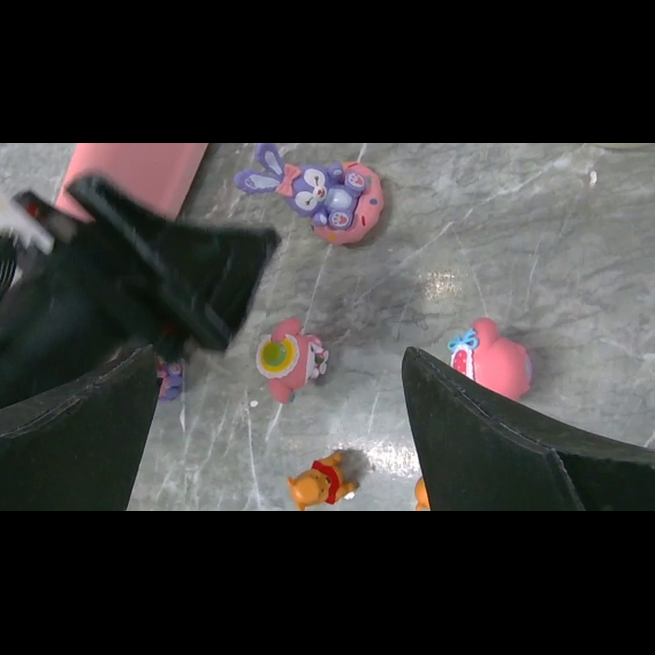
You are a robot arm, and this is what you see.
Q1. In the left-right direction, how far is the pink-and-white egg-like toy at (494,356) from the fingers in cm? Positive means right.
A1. 11.1

